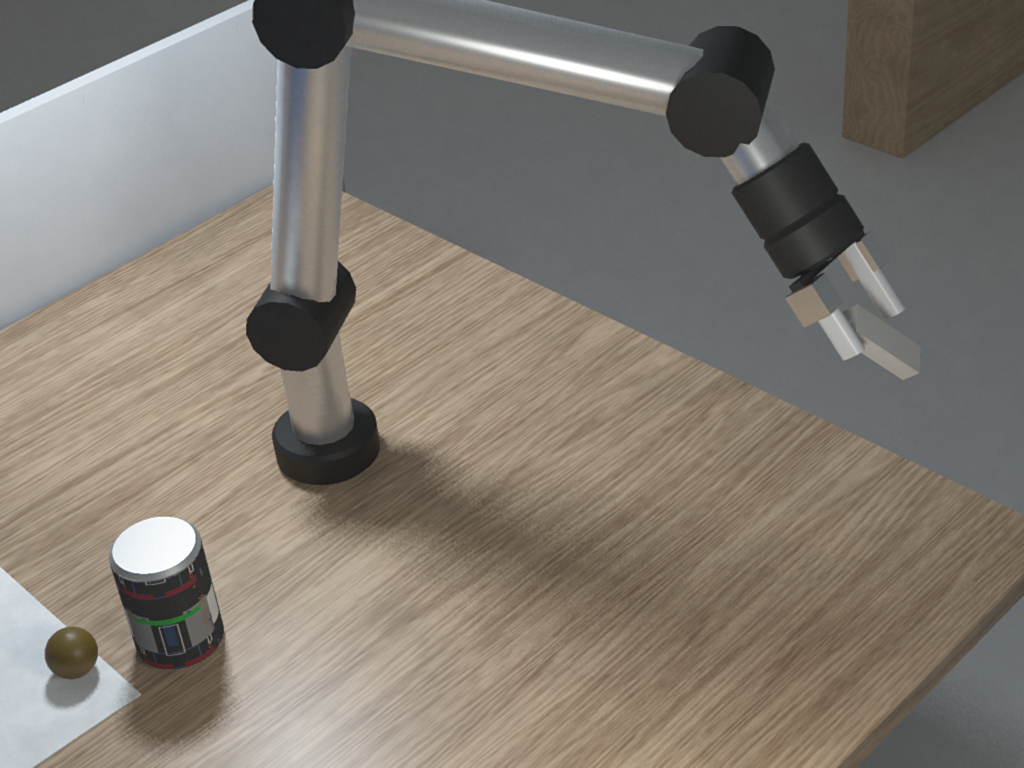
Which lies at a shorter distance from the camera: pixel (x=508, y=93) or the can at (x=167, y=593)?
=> can at (x=167, y=593)
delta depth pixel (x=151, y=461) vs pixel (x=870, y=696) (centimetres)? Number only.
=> 30
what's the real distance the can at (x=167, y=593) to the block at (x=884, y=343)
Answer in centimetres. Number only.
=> 60
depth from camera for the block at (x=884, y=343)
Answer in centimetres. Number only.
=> 133
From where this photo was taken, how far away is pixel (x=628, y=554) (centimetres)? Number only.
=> 144
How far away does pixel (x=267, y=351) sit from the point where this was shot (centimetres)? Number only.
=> 146
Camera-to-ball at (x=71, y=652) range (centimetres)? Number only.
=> 134
